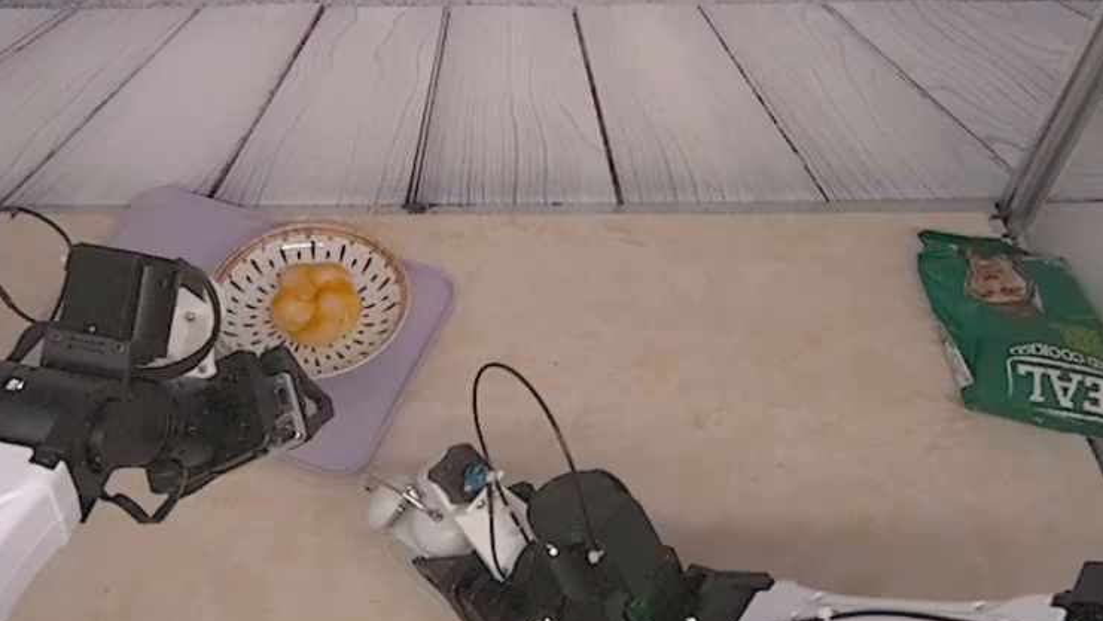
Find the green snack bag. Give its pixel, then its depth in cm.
(1029, 341), 106.0 cm
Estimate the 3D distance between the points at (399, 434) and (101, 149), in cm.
45.7
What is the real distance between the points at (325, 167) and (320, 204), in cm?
5.7
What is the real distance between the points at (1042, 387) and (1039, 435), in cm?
4.8
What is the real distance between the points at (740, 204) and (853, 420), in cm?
30.0
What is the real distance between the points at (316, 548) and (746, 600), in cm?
44.1
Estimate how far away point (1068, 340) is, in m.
1.066
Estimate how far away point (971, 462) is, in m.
1.034
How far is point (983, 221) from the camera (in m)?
1.240
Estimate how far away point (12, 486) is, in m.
0.523
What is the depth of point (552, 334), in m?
1.129
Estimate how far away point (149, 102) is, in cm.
116.3
